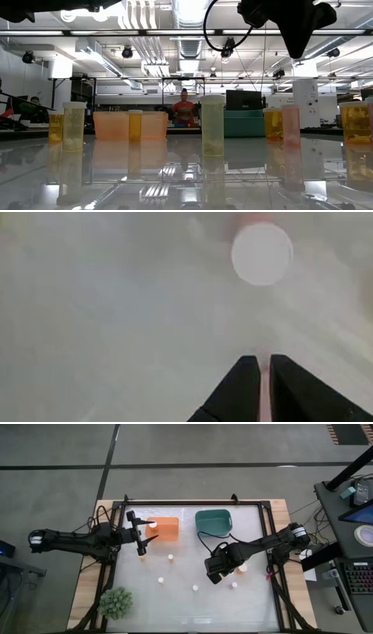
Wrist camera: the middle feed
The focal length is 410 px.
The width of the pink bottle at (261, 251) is 2.5 cm.
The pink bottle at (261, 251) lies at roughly 16.1 cm from the camera.
